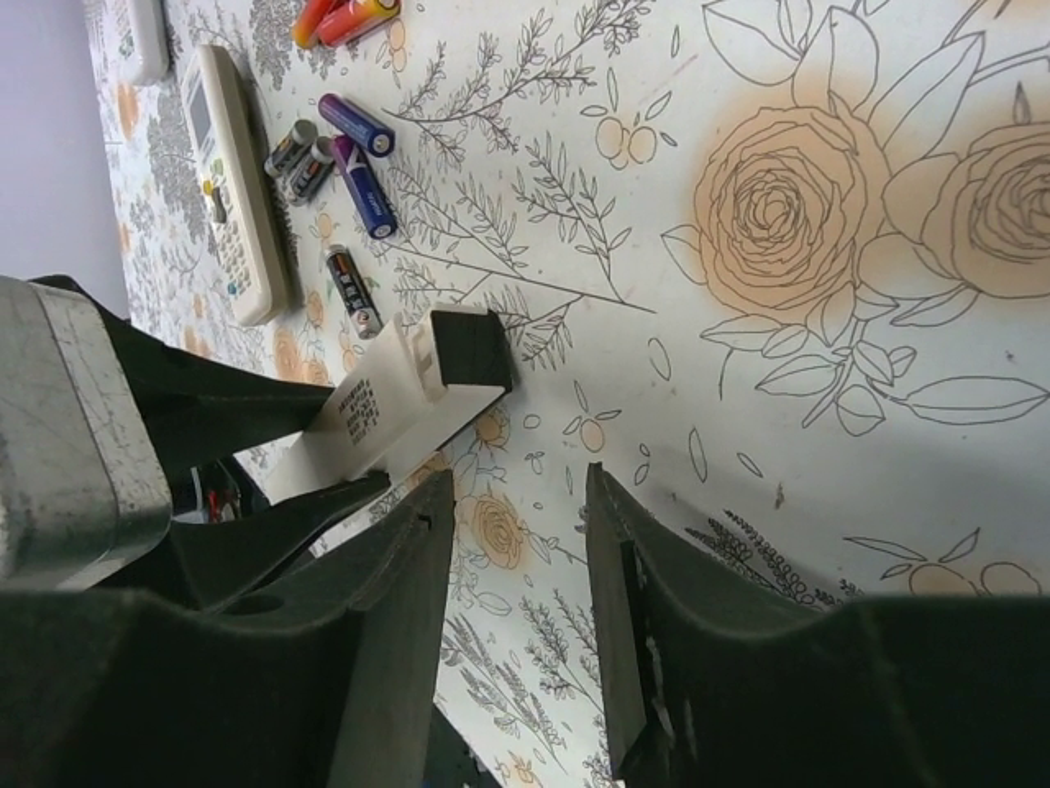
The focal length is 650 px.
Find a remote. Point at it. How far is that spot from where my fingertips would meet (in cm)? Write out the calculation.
Where the fingertips would meet: pixel (519, 484), depth ≈ 14.9 cm
Remote: pixel (235, 196), depth ≈ 30.2 cm
Forward = object depth − fingertip depth = 30.2 − 14.9 = 15.3 cm
Right of the fingertips ≈ -13.5 cm
Down from the fingertips ≈ -11.6 cm
Straight-line distance = √(forward² + right² + down²) = √(15.3² + (-13.5)² + (-11.6)²) = 23.5 cm
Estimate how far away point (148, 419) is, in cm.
17.0
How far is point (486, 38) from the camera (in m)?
0.181
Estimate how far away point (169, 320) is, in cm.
55.8
